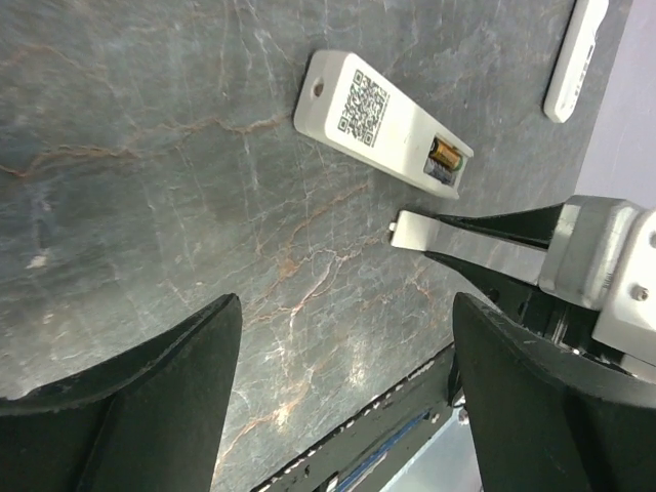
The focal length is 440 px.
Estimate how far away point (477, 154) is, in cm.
35.0
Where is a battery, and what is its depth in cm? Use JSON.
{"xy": [445, 156], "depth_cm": 26.5}
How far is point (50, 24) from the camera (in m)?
0.112
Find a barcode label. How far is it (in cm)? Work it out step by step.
Position in the image: (361, 118)
Opposite edges: (354, 137), (373, 81)
Span in pixels = sqrt((373 - 354)^2 + (137 - 81)^2) = 59 px
True span: about 2.5 cm
Depth = focal length * true span / span in pixels = 440 * 2.5 / 59 = 18.6 cm
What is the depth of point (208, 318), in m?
0.117
